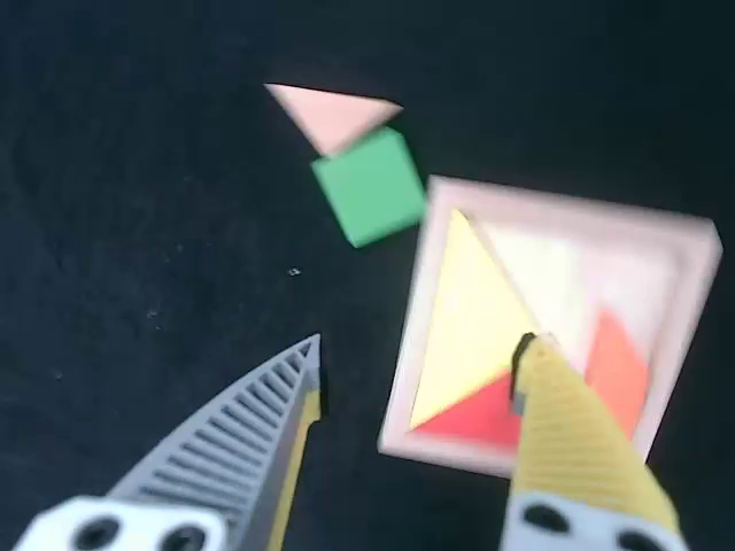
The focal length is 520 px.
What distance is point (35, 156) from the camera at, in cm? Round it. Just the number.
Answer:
22
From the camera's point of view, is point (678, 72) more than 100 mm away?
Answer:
yep
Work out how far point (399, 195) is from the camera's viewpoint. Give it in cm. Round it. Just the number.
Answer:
22
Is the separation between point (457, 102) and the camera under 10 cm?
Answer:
nope
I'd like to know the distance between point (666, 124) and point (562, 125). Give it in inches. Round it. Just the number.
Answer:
2
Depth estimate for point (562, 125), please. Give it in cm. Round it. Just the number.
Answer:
22
